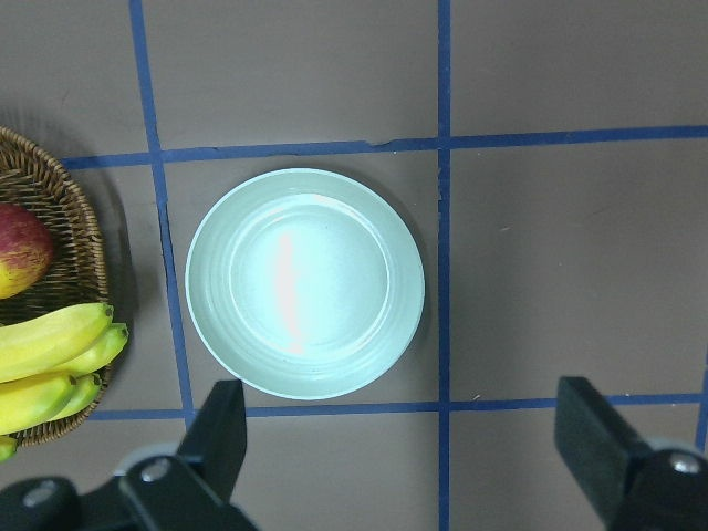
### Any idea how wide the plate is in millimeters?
approx. 197 millimetres

